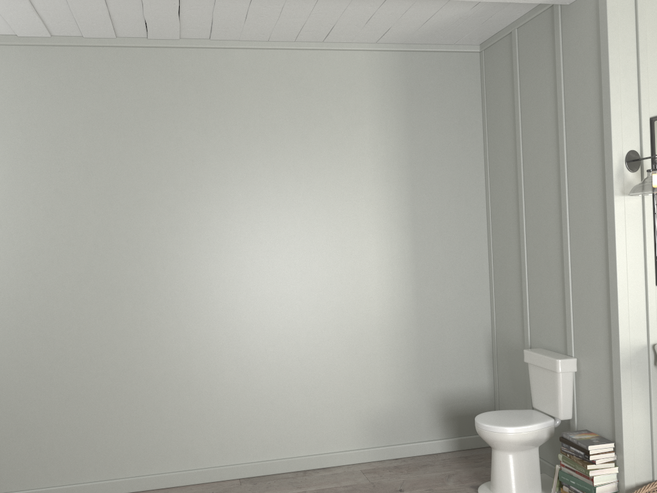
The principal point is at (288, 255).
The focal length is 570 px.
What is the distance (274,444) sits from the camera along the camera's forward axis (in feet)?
12.0

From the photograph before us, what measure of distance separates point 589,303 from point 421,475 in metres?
1.46

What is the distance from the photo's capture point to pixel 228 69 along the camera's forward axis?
3586 millimetres

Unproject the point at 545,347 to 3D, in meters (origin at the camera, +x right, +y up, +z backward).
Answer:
(1.53, -0.55, -3.39)

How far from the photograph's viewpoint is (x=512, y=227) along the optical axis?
365 cm

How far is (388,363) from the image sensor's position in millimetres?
3813

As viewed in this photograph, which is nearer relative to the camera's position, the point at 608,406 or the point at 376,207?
the point at 608,406

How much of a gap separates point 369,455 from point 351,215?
1.60 meters

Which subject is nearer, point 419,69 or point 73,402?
point 73,402

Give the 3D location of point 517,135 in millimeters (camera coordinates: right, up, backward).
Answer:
(1423, 747, -3526)

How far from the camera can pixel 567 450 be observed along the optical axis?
295 centimetres

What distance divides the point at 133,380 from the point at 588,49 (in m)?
3.15

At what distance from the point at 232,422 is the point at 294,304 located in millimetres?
846

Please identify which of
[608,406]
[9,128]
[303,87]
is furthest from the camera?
[303,87]

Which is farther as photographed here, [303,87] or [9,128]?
[303,87]

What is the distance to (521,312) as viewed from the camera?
3.60 metres

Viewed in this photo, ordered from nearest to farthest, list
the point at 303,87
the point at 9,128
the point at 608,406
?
the point at 608,406
the point at 9,128
the point at 303,87

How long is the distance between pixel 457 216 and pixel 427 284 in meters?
0.51

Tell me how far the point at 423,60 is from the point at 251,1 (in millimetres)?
1374

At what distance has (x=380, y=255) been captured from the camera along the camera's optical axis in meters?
3.79

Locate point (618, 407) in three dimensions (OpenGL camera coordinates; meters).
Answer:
(1.64, -0.76, -2.82)

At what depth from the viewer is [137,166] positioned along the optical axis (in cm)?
349

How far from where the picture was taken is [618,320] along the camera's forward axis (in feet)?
9.15
